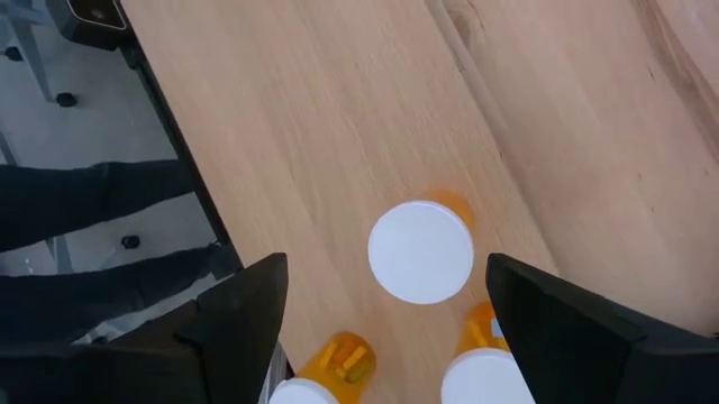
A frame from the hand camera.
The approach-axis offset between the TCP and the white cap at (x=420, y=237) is 4 cm.
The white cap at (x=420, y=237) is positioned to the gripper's right.
